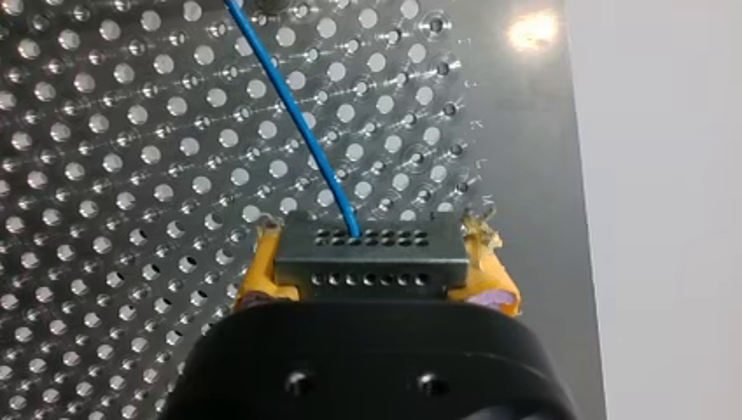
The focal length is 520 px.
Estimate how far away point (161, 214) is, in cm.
27.6
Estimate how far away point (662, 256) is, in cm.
29.6
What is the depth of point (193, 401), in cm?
7.3
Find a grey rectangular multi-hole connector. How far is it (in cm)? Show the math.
Location: (405, 261)
Edge pixels: (277, 256), (466, 256)
Size in pixels = 466 - 277 = 189 px
Actual size ≈ 4.3 cm
Depth = focal length * actual size / size in pixels = 520 * 4.3 / 189 = 11.8 cm
